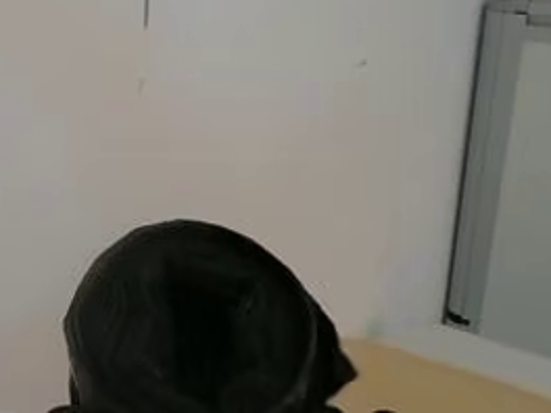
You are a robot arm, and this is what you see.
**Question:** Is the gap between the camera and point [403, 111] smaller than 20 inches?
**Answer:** no

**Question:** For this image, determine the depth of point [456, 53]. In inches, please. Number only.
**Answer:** 29.9

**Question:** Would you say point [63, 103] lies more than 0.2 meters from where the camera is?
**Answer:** yes

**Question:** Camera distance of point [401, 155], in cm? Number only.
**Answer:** 70.1

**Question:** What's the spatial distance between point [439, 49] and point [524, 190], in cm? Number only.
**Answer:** 20.9

